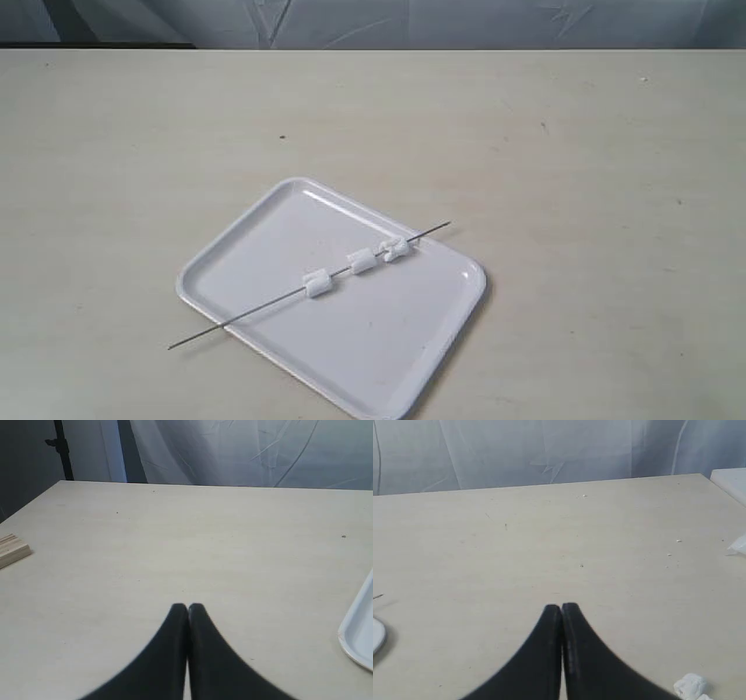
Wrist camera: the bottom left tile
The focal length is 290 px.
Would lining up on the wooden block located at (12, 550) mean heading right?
No.
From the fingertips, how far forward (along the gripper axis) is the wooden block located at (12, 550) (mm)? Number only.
296
